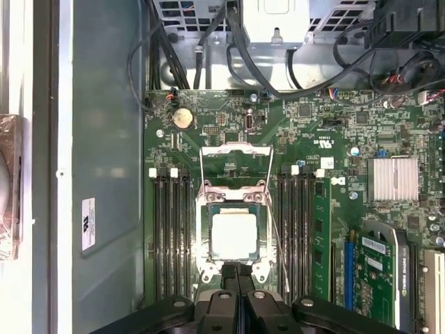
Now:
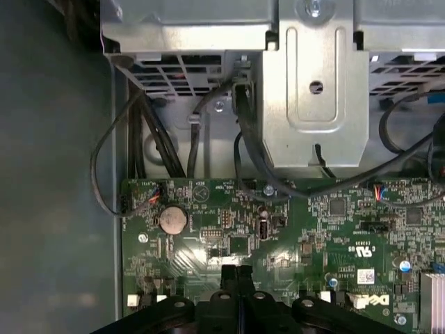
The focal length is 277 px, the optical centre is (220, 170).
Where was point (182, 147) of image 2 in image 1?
[189, 72]
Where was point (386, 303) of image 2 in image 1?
[343, 183]
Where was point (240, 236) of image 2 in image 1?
[232, 131]
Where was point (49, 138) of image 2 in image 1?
[109, 22]
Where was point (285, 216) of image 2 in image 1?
[266, 116]
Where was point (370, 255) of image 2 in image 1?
[330, 146]
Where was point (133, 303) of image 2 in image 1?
[153, 174]
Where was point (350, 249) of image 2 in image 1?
[314, 142]
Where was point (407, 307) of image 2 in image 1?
[358, 186]
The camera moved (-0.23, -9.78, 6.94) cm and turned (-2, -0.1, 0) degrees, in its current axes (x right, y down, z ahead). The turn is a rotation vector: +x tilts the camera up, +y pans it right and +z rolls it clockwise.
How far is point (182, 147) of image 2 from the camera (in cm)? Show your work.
Match in image 1: (189, 72)
Lens distortion: small
Corrected for the turn = (189, 72) rotated by (2, 0.1, 0) degrees = (189, 61)
Disparity in y = 61 - 147 = -86 px
Pixels from centre = 61 - 170 = -109 px
Depth = (focal length · move down - pixels from centre · move ahead) / disparity = (277 · (-9.78) - (-109) · 6.94) / (-86) = (-2709.06 - (-756.46)) / (-86) = -1952.6 / (-86) = 22.7 cm
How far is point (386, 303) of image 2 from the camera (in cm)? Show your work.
Match in image 1: (343, 183)
Lens distortion: small
Corrected for the turn = (343, 183) rotated by (2, 0.1, 0) degrees = (343, 173)
Disparity in y = 173 - 303 = -130 px
Pixels from centre = 173 - 170 = 3 px
Depth = (focal length · move down - pixels from centre · move ahead) / disparity = (277 · (-9.78) - 3 · 6.94) / (-130) = (-2709.06 - 20.82) / (-130) = -2729.88 / (-130) = 21.0 cm
